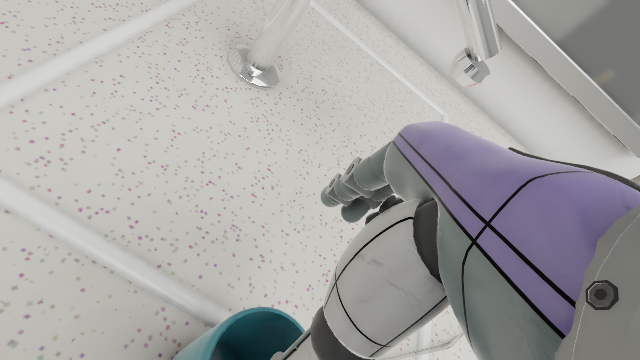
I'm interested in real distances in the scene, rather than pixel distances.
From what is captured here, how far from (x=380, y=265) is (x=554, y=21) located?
0.706 meters

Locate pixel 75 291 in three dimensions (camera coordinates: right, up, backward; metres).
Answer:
(-0.153, -0.070, -0.222)

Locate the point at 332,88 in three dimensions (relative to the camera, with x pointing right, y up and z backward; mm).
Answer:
(18, 129, -498)

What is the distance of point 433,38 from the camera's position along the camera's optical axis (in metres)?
0.707

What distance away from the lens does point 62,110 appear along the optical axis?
276 mm

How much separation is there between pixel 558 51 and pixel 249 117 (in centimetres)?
57.9

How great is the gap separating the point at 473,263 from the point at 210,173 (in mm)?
284

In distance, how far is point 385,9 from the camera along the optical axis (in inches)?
27.49

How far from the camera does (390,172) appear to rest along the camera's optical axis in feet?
0.400

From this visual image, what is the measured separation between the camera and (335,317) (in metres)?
0.101

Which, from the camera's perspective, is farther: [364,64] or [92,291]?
[364,64]

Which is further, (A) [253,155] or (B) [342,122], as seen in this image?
(B) [342,122]

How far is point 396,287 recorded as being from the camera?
8.7 cm

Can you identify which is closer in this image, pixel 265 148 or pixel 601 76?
pixel 265 148

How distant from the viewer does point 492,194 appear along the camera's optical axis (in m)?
0.071

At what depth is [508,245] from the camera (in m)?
0.062

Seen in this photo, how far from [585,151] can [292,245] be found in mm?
750

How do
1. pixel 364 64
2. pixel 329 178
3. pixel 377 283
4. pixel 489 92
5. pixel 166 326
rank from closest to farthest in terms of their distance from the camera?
pixel 377 283 → pixel 166 326 → pixel 329 178 → pixel 364 64 → pixel 489 92

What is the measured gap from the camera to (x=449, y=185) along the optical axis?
8.5 centimetres

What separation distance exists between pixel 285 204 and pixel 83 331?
18.5 centimetres

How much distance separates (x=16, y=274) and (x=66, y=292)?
29 millimetres

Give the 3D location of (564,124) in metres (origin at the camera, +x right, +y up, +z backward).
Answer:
(0.510, 0.116, -0.740)

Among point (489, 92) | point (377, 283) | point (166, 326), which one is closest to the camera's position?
point (377, 283)
